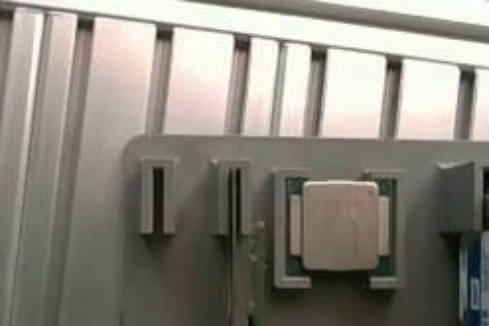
Prompt: Would you mind estimating how wide the square silver processor @ (338, 208) is?
1: 0.085 m
2: 0.186 m
3: 0.039 m
Response: 3

Prompt: Distance of the square silver processor @ (338, 208) from the lens?
1: 0.378 m
2: 0.720 m
Response: 1

